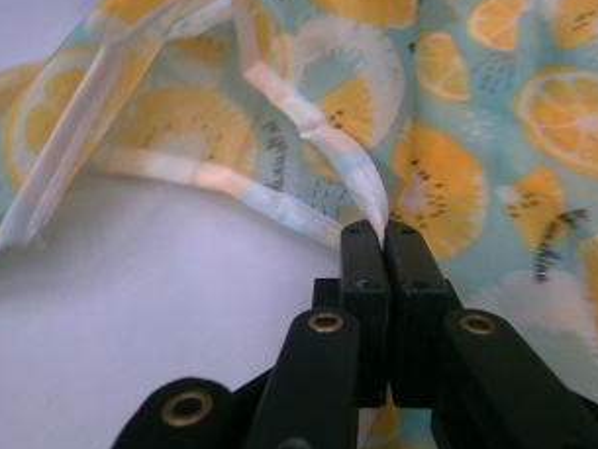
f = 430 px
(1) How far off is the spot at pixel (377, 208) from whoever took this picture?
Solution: I'd estimate 98 mm.
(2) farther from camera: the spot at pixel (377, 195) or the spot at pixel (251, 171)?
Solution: The spot at pixel (251, 171), by depth.
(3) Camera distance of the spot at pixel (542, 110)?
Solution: About 134 mm from the camera.
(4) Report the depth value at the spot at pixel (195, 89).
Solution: Estimated at 150 mm.
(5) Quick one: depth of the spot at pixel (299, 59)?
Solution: Roughly 133 mm from the viewpoint.
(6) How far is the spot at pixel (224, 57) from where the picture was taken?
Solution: The camera is 151 mm from the spot at pixel (224, 57).
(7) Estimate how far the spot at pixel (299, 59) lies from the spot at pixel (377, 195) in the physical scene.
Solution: Roughly 59 mm.
